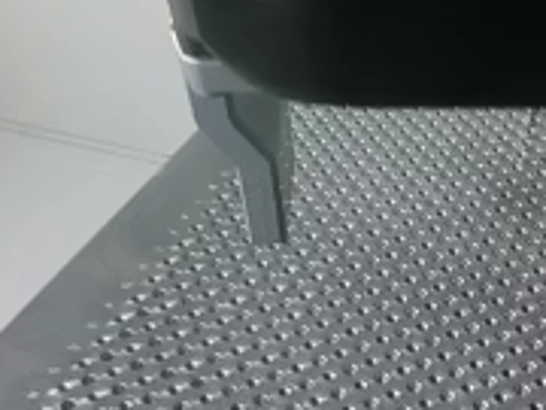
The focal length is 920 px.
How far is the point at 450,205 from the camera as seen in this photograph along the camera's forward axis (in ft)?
2.23

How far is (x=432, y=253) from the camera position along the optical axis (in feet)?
2.08

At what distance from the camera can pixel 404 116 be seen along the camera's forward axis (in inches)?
30.91

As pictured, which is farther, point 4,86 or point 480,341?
point 4,86

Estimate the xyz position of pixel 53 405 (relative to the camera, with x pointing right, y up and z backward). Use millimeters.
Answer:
(-123, -113, -543)

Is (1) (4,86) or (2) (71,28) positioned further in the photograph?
(1) (4,86)

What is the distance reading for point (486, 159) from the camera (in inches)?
28.70

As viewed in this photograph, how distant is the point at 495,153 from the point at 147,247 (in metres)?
0.29

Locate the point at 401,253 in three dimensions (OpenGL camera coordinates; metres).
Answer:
(0.090, -0.034, -0.637)

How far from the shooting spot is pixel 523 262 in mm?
623

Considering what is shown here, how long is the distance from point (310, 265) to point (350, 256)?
1.13 inches

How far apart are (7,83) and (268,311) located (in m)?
1.55

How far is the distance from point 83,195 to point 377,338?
4.630 ft

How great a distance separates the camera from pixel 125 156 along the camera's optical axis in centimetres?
202.0

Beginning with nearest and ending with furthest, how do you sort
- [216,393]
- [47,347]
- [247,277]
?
[216,393]
[47,347]
[247,277]

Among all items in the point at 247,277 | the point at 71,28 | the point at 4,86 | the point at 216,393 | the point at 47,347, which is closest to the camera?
the point at 216,393

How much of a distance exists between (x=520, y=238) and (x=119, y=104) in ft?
4.54

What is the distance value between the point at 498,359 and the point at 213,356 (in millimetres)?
173

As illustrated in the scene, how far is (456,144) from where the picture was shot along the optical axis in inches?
29.41

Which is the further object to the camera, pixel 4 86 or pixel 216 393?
pixel 4 86

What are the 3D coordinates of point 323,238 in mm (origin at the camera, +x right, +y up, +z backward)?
(35, -24, -655)

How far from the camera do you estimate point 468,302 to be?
0.59 meters

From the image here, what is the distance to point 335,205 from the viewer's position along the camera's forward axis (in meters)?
0.69
